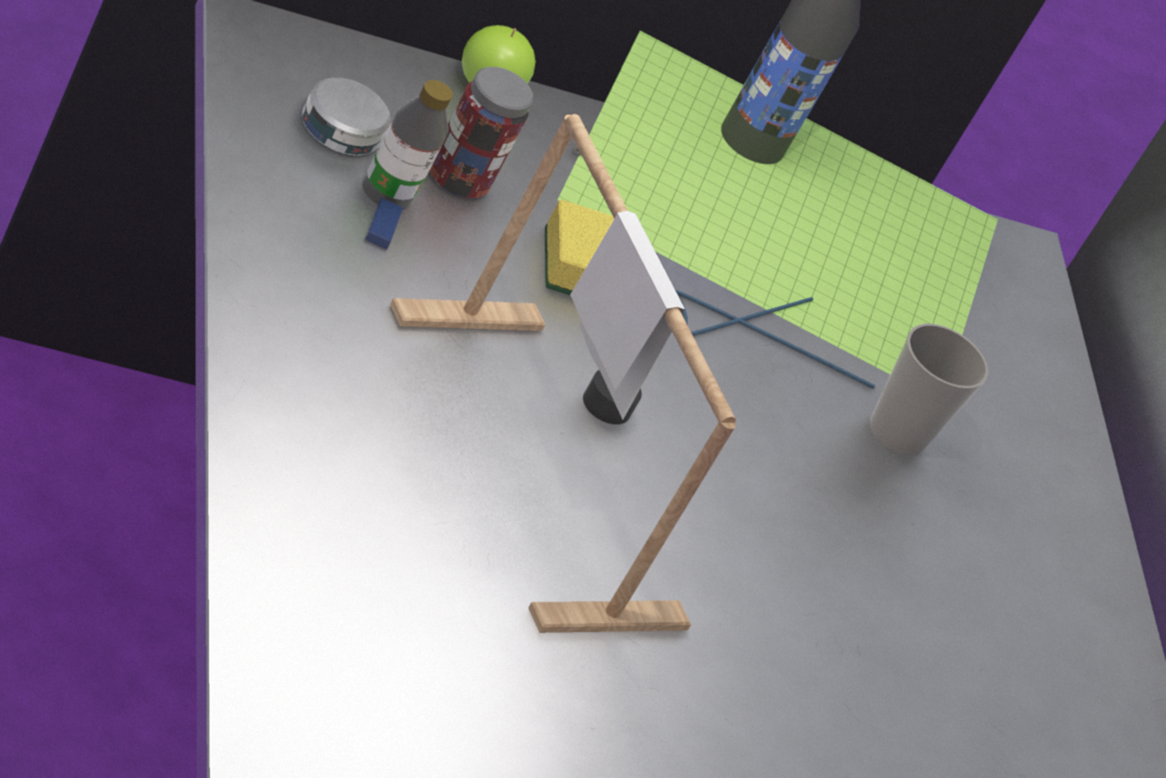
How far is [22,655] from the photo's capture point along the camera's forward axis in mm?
4336

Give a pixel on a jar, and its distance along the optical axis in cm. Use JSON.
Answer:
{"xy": [482, 132], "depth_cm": 379.6}

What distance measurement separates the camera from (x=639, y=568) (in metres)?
3.44

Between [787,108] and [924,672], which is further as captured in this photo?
[787,108]

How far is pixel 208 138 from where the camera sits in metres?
3.76

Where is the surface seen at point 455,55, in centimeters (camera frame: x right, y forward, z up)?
(-14.8, 445.6, 38.9)

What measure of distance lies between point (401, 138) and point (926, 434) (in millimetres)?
604

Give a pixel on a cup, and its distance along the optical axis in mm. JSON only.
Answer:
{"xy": [926, 387], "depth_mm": 3781}

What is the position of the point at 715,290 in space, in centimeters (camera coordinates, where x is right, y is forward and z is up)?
(13.6, 392.0, 10.1)

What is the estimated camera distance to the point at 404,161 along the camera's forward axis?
3756 millimetres

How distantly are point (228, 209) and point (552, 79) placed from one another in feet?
2.88

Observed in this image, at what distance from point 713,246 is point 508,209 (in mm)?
235

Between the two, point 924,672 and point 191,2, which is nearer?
point 924,672

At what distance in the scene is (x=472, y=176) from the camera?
3.83 meters

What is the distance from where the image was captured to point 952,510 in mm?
3818

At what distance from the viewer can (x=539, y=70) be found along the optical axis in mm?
4481

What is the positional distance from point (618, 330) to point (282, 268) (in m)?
0.38

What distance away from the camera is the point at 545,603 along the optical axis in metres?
3.45
